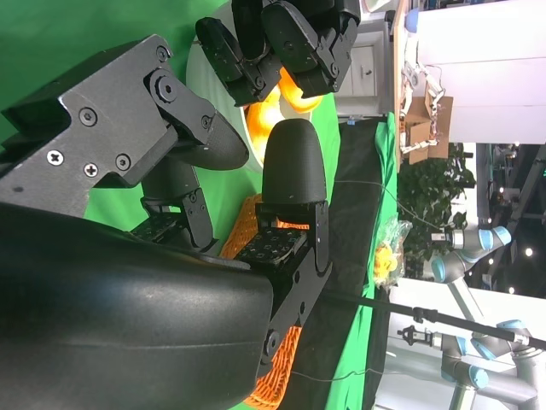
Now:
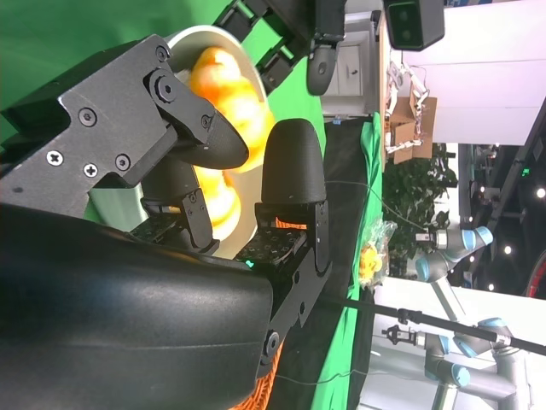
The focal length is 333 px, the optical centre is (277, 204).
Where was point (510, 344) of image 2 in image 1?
[529, 344]
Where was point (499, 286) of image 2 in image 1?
[520, 289]
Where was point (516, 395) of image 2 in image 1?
[537, 399]
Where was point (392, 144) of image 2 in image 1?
[407, 144]
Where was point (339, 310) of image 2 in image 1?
[354, 308]
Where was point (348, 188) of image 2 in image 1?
[362, 188]
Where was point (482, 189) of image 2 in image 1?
[501, 189]
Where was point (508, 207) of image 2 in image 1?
[528, 209]
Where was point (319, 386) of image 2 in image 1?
[334, 383]
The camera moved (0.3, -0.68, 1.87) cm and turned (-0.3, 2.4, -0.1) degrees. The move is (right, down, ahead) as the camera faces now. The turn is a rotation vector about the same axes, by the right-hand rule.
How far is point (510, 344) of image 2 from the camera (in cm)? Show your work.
Same point in image 1: (529, 344)
Lens distortion: small
With the camera's turn undone = (529, 344) rotated by (0.3, -2.4, 0.1) degrees = (507, 338)
Disparity in y = 338 - 344 = -6 px, too small to triangulate
Estimated depth ≈ 80.4 cm
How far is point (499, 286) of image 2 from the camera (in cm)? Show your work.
Same point in image 1: (520, 289)
Lens distortion: small
With the camera's turn undone = (520, 289) rotated by (0.3, -2.4, 0.1) degrees = (499, 285)
Disparity in y = 285 - 286 = -1 px, too small to triangulate
Estimated depth ≈ 541.5 cm
